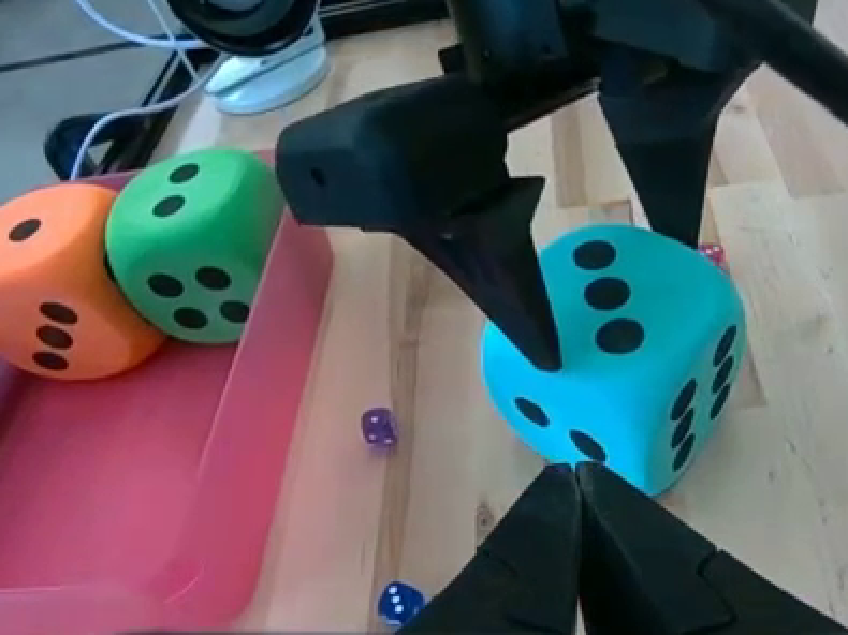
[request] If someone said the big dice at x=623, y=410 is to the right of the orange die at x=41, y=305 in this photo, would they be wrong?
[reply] no
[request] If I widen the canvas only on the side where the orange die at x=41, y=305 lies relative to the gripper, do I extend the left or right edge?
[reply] left
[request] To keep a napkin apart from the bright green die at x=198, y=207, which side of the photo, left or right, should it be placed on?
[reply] right
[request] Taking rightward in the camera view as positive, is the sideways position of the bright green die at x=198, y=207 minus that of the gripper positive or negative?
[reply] negative
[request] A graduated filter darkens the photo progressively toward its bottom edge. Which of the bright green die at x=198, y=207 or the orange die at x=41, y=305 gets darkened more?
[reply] the orange die
